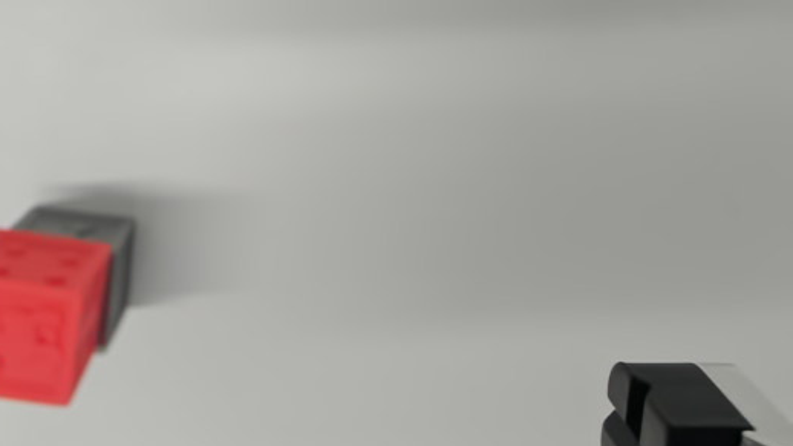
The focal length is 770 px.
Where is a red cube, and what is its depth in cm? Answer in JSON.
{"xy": [25, 295], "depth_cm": 31.6}
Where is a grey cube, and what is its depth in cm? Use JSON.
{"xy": [49, 218], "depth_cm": 40.3}
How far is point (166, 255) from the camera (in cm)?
42.4
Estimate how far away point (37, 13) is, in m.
0.393
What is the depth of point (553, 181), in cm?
42.0
